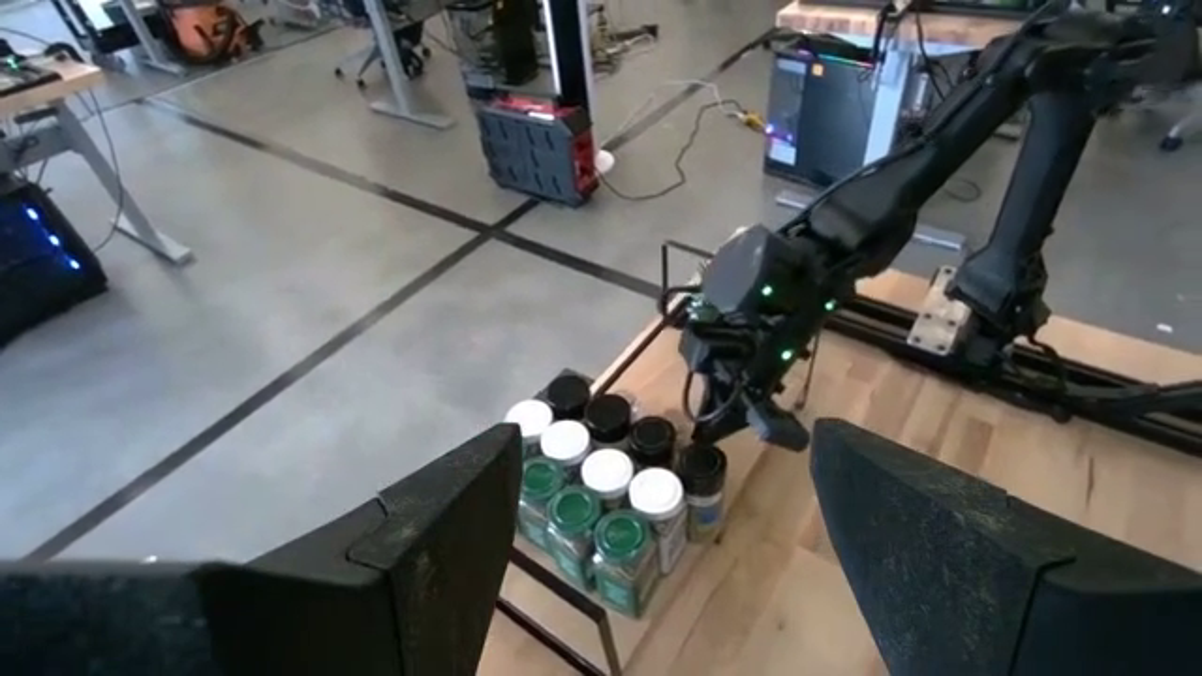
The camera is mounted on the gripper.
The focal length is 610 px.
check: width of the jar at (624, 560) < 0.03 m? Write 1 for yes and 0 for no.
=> 0
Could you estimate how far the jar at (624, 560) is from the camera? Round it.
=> 47 cm.
